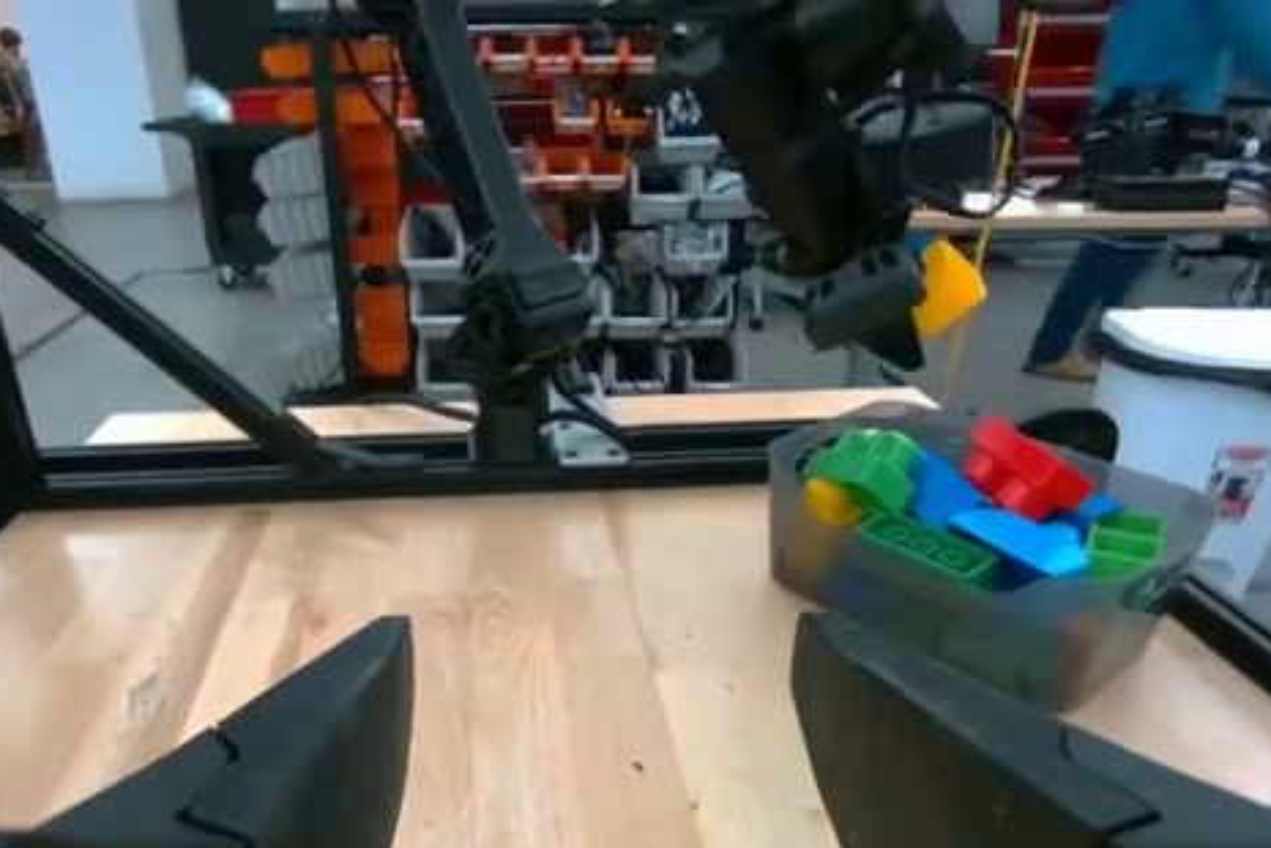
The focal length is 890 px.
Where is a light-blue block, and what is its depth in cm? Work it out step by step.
Position in the image: (1042, 545)
Edges: (975, 509), (1087, 566)
Span in the image = sqrt((1087 - 975)^2 + (566 - 509)^2) = 126 px
Physical span ≈ 5.9 cm
Depth = focal length * physical span / span in the image = 890 * 5.9 / 126 = 41.7 cm
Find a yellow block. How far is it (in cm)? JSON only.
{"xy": [952, 274], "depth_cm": 42.8}
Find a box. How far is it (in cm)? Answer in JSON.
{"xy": [1048, 638], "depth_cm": 41.8}
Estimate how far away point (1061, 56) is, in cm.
419.0
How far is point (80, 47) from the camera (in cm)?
463.4
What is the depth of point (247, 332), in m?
3.491
